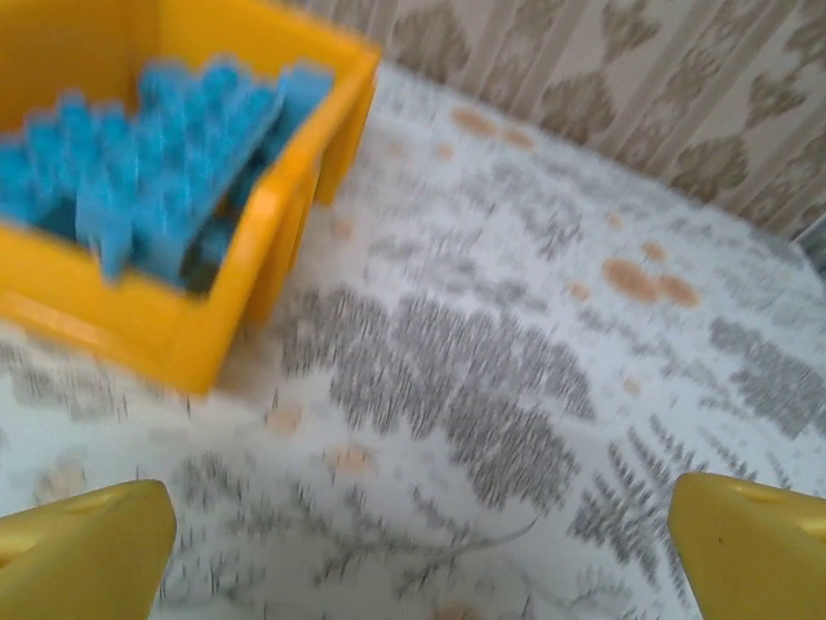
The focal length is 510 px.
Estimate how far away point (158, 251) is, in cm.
14.9
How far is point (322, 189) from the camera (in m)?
0.264
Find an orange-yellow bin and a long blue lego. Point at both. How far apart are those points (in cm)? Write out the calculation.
Orange-yellow bin: pixel (93, 45), depth ≈ 20.8 cm
Long blue lego: pixel (145, 207), depth ≈ 14.5 cm
Difference across the image ≈ 9.8 cm
Depth difference = 20.8 − 14.5 = 6.3 cm
Straight-line distance = √(difference across the image² + depth difference²) = √(9.8² + 6.3²) = 11.7 cm
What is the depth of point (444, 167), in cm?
34.8
